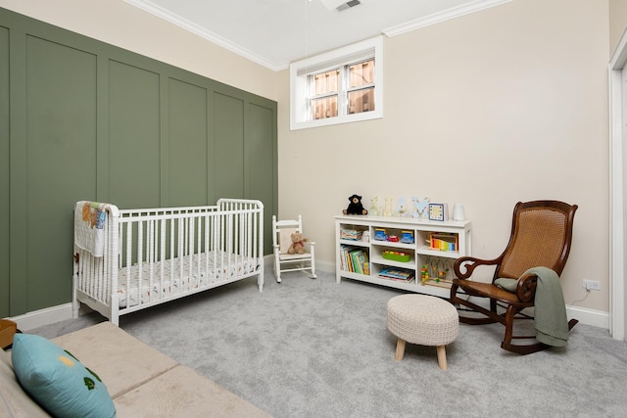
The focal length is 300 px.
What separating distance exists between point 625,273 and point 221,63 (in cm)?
427

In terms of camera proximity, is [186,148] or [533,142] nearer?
[533,142]

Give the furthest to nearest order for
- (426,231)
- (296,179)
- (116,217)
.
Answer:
(296,179) → (426,231) → (116,217)

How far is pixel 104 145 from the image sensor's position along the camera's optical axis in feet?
8.67

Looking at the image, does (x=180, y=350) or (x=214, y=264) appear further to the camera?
(x=214, y=264)

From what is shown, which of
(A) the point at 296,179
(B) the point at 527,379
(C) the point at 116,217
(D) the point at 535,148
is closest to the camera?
(B) the point at 527,379

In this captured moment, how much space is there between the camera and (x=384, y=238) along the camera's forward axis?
3197 millimetres

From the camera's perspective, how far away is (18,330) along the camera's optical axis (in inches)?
81.0

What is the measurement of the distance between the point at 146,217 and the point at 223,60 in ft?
7.65

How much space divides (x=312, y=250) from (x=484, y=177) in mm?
1976

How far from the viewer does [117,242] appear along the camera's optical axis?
2.09 meters

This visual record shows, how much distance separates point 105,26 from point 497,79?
3.55 meters

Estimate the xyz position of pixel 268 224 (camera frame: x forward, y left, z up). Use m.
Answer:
(4.29, 0.64, -0.22)

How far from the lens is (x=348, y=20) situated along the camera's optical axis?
315cm

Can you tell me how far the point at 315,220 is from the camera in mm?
4047

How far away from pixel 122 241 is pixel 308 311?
6.05 feet

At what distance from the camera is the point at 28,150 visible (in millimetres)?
2252

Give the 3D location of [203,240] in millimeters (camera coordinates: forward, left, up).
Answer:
(3553, 1308, -372)

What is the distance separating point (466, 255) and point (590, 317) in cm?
98

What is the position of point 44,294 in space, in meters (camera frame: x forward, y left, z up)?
(2.36, 2.12, -0.67)

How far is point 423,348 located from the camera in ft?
6.70

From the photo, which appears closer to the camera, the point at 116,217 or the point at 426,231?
the point at 116,217

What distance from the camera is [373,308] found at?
8.83ft
